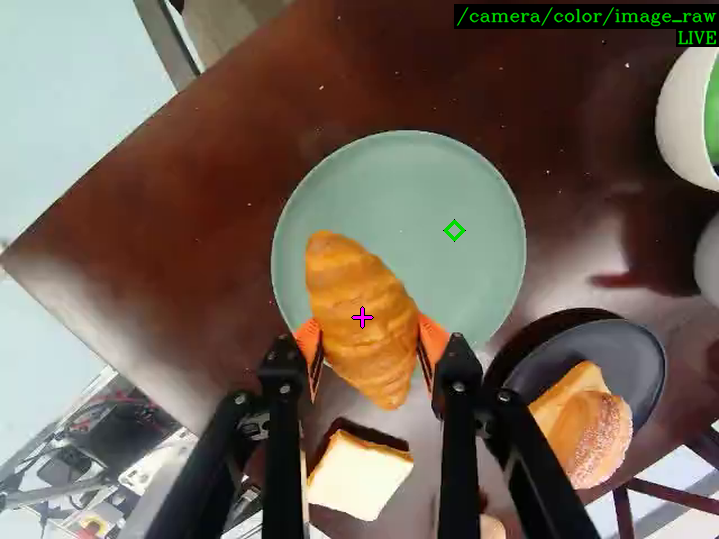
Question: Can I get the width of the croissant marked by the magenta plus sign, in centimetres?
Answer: approx. 5.9 cm

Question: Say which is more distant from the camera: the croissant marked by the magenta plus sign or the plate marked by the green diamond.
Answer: the plate

